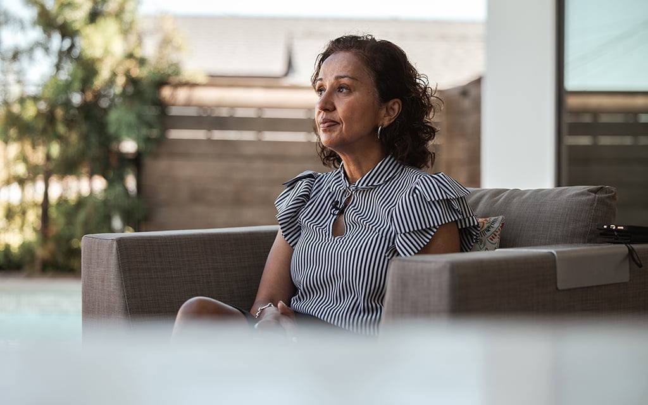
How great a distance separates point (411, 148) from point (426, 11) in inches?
288

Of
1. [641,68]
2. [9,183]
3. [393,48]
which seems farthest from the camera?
[9,183]

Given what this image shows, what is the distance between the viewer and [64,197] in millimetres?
5781

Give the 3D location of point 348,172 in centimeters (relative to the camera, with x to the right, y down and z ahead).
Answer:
(6, -8, 191)

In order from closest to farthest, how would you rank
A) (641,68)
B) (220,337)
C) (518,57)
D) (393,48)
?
1. (220,337)
2. (393,48)
3. (641,68)
4. (518,57)

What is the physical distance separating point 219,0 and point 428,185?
293 inches

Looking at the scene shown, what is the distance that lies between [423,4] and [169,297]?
24.7ft

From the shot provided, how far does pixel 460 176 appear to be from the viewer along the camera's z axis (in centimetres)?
599

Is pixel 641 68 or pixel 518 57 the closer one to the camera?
pixel 641 68

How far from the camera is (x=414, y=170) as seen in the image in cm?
180

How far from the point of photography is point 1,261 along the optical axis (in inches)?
230

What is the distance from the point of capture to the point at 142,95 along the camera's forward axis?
5715 millimetres

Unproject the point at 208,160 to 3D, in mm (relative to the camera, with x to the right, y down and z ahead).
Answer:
(-960, -350, 6051)

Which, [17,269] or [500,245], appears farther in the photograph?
[17,269]

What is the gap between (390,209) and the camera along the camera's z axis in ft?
5.61

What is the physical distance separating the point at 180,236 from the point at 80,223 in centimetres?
397

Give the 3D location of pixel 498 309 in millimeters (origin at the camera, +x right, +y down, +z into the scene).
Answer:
(319, 196, 1330)

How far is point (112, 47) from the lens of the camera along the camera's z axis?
564 cm

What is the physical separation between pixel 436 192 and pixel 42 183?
4846 mm

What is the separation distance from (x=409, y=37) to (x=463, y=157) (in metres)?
2.95

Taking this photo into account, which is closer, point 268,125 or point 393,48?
point 393,48

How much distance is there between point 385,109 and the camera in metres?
1.89

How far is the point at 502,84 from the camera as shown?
4.55 meters
